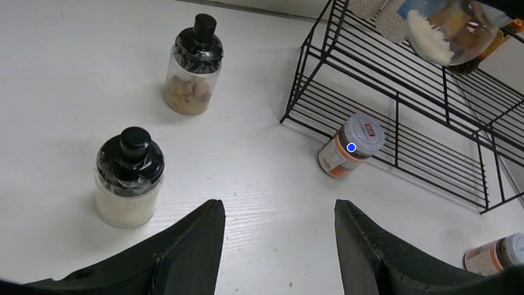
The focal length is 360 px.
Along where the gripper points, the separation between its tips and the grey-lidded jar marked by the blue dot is 250 mm.
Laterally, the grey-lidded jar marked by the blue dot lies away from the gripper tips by 88 mm to the right.
